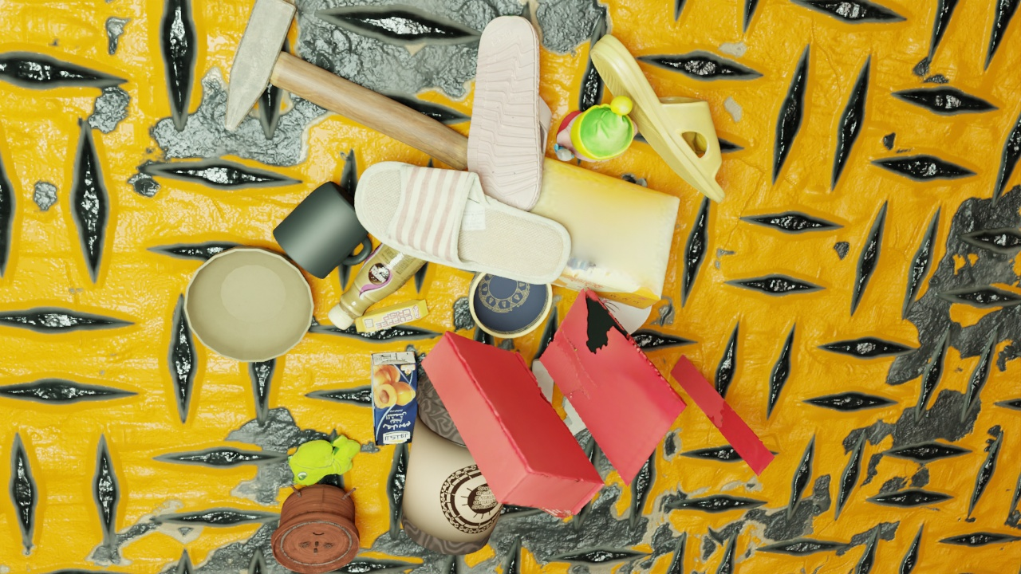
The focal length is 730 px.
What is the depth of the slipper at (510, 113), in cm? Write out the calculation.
Edges: (523, 17), (502, 203)
Real size across the line of sight ≈ 23.1 cm
Size in the image = √((523 − 502)² + (203 − 17)²) = 187 px
Distance from the camera = focal length × real size / size in the image = 730 × 23.1 / 187 = 90.2 cm
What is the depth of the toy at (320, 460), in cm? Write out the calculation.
Edges: (290, 468), (361, 445)
Real size across the line of sight ≈ 10.5 cm
Size in the image = √((361 − 290)² + (468 − 445)²) = 75 px
Distance from the camera = focal length × real size / size in the image = 730 × 10.5 / 75 = 102.2 cm
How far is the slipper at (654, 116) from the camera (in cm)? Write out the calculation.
Edges: (591, 49), (724, 196)
Real size across the line of sight ≈ 25.6 cm
Size in the image = √((724 − 591)² + (196 − 49)²) = 198 px
Distance from the camera = focal length × real size / size in the image = 730 × 25.6 / 198 = 94.4 cm
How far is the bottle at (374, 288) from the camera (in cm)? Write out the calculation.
Edges: (333, 324), (408, 255)
Real size across the line of sight ≈ 13.3 cm
Size in the image = √((408 − 333)² + (324 − 255)²) = 102 px
Distance from the camera = focal length × real size / size in the image = 730 × 13.3 / 102 = 95.2 cm
